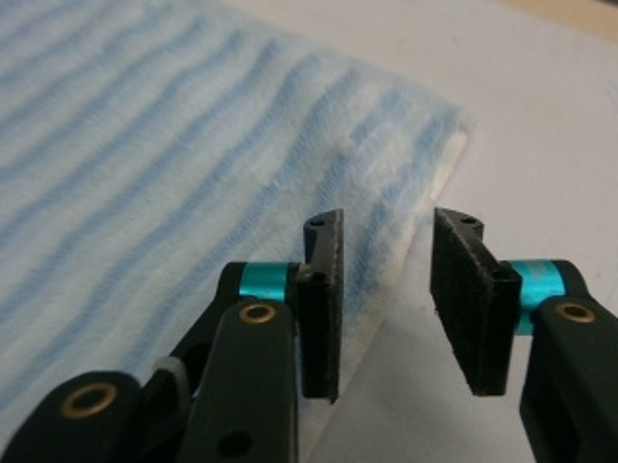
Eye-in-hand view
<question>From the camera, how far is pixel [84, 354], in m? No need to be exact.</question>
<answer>Roughly 0.11 metres.</answer>
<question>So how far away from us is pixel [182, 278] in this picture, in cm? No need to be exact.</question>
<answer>I'd say 12 centimetres.</answer>
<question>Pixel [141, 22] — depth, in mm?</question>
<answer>About 186 millimetres from the camera.</answer>
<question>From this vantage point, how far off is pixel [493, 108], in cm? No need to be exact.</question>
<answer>16 centimetres.</answer>
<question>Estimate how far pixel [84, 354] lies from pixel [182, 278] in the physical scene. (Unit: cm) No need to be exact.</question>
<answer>Close to 3 centimetres.</answer>
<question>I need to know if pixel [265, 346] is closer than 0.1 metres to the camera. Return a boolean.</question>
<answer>True</answer>
